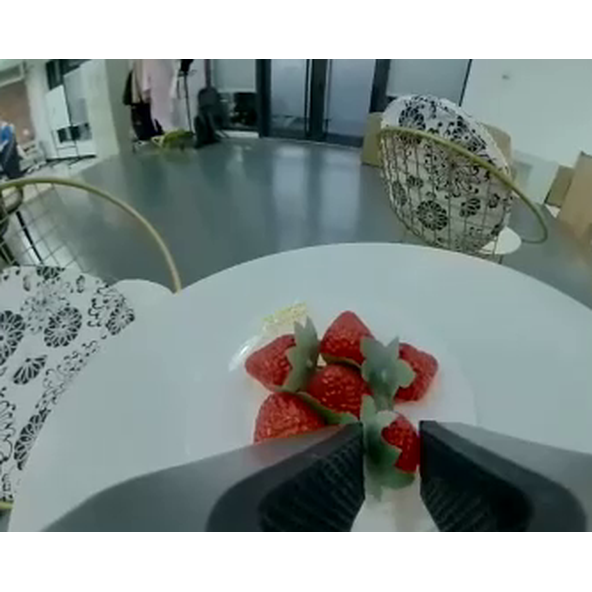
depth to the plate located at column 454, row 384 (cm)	14
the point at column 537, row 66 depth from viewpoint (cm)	139
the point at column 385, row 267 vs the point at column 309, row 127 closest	point at column 385, row 267
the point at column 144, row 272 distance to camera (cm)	169
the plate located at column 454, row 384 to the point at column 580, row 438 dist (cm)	10
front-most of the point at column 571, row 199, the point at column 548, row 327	point at column 548, row 327
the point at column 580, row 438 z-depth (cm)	9
